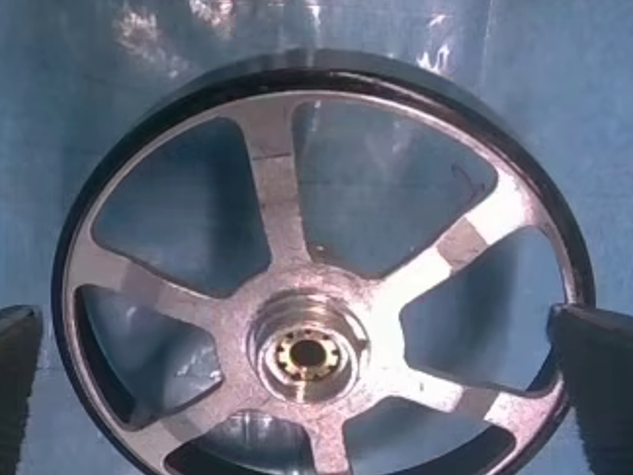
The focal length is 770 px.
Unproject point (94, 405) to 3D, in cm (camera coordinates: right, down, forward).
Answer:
(-3.7, 2.8, 12.4)

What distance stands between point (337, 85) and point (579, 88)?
0.175 feet

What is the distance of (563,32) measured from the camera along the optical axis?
0.142 m

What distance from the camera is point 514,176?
11.6cm

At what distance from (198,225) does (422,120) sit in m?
0.047

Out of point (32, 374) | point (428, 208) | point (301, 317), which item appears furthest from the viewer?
point (428, 208)

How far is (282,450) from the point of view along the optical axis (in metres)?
0.149

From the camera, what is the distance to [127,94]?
5.32 inches

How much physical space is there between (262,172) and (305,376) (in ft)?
0.108

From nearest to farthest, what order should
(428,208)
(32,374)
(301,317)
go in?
1. (32,374)
2. (301,317)
3. (428,208)

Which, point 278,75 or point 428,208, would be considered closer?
point 278,75

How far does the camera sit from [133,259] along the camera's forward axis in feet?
0.398

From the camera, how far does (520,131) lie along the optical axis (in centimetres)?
14.5

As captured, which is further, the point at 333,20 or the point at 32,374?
the point at 333,20

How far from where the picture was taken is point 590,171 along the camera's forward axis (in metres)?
0.149

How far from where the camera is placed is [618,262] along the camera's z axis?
0.153 m

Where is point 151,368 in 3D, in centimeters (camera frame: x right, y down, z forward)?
(-3.1, 2.5, 14.4)

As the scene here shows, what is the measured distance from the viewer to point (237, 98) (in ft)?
0.371

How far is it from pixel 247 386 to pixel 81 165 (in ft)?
0.165

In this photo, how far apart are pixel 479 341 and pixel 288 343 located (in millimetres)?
48

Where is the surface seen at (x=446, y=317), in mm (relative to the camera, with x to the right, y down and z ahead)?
(24, 16, 150)

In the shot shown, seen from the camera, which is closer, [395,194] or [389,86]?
[389,86]
